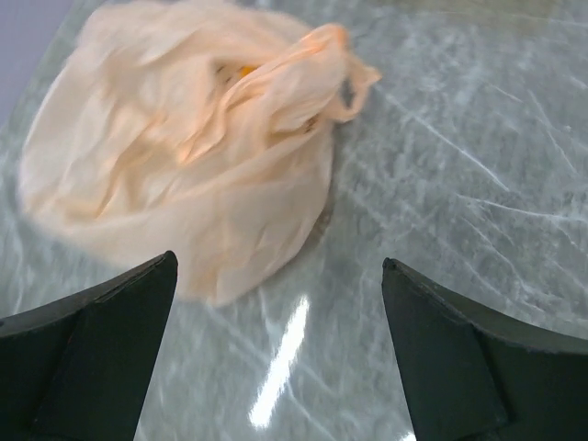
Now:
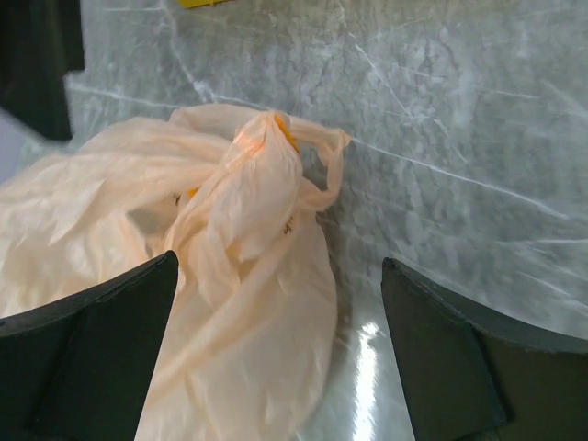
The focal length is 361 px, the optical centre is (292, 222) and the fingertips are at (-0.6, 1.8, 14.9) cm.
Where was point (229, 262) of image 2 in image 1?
[267, 128]
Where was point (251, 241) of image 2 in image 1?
[291, 116]
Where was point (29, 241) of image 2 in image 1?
[124, 54]
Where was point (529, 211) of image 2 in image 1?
[485, 179]
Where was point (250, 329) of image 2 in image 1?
[265, 182]
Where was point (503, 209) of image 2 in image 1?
[468, 172]
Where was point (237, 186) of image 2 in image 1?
[298, 69]
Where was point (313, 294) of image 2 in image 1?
[314, 180]
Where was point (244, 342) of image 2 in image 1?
[260, 187]
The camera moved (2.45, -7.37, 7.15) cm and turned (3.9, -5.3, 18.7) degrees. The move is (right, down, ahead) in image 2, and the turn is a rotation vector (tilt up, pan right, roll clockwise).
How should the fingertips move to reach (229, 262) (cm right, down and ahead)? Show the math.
In image 1: (267, 128)
Lens distortion: small
With the camera's turn undone = (267, 128) rotated by (-3.9, 5.3, -18.7) degrees = (276, 161)
Shift in y = 161 - 262 = -101 px
Pixels from centre = 161 - 222 = -61 px
Depth = (focal length * move down - pixels from centre * move ahead) / shift = (361 * (-7.37) - (-61) * 7.15) / (-101) = (-2660.57 - (-436.15)) / (-101) = -2224.42 / (-101) = 22.0 cm
Right of the camera = (x - centre x) * depth / focal length = (229 - 292) * 22.0 / 361 = -3.8 cm
Down from the camera = (y - centre y) * depth / focal length = (262 - 222) * 22.0 / 361 = 2.4 cm
From the fingertips = (right, down, depth) - fingertips = (-3.8, 2.4, 22.0) - (-0.6, 1.8, 14.9) = (-3.2, 0.6, 7.1) cm
Would the fingertips close on that exact spot? no
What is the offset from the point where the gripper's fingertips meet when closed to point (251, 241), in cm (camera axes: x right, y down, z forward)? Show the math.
In image 1: (291, 116)
Lens distortion: small
With the camera's turn undone = (291, 116) rotated by (-3.9, 5.3, -18.7) degrees = (294, 142)
Shift in y = 142 - 241 = -99 px
Pixels from centre = 142 - 222 = -80 px
Depth = (focal length * move down - pixels from centre * move ahead) / shift = (361 * (-7.37) - (-80) * 7.15) / (-99) = (-2660.57 - (-572)) / (-99) = -2088.57 / (-99) = 21.1 cm
Right of the camera = (x - centre x) * depth / focal length = (251 - 292) * 21.1 / 361 = -2.4 cm
Down from the camera = (y - centre y) * depth / focal length = (241 - 222) * 21.1 / 361 = 1.1 cm
From the fingertips = (right, down, depth) - fingertips = (-2.4, 1.1, 21.1) - (-0.6, 1.8, 14.9) = (-1.8, -0.7, 6.2) cm
Would the fingertips close on that exact spot? no
